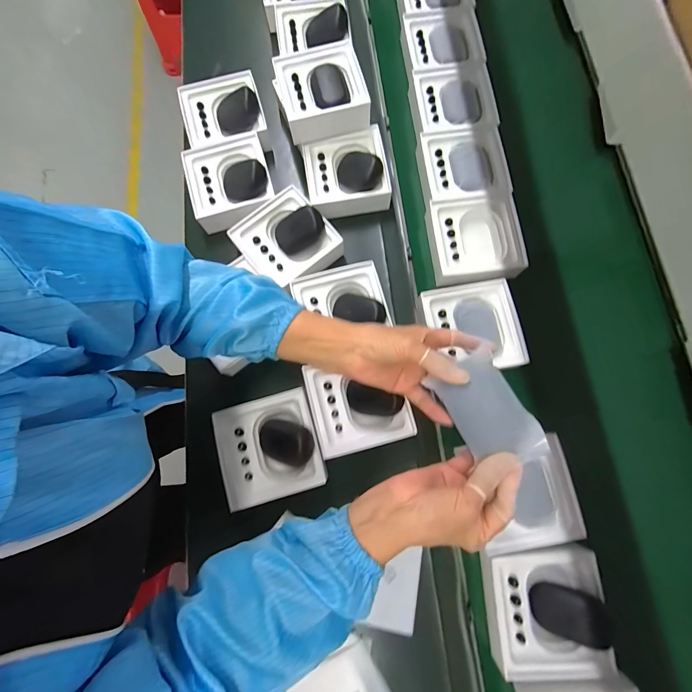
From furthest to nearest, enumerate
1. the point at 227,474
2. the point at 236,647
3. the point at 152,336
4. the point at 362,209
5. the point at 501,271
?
the point at 362,209, the point at 501,271, the point at 227,474, the point at 152,336, the point at 236,647

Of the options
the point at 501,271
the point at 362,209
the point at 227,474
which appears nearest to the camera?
the point at 227,474

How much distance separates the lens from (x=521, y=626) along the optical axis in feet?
1.382

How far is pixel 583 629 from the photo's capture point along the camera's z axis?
39.8 cm

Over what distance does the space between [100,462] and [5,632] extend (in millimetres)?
86

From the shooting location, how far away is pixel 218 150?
1.904 feet

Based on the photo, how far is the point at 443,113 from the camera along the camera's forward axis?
60.0 centimetres

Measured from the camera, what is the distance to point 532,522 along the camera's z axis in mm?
449

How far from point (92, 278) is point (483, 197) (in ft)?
1.807

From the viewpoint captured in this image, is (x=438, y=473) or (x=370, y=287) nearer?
(x=438, y=473)

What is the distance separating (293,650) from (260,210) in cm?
55.2

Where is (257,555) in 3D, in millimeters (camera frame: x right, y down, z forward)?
(-79, 187, 295)

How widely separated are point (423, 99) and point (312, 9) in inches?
11.21

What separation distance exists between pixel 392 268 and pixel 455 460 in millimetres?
348

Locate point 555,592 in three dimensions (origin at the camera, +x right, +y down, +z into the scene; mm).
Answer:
(273, 321, 431)

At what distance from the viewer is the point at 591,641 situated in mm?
396

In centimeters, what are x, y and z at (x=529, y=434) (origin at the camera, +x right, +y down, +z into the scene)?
(15.7, 7.6, 28.3)

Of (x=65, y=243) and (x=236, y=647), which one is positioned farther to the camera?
(x=236, y=647)

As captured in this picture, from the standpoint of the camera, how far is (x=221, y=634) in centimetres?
26.0

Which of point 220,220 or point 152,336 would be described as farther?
point 220,220

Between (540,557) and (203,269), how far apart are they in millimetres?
539

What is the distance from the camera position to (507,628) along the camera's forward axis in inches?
16.66

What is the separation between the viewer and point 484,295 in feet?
1.703
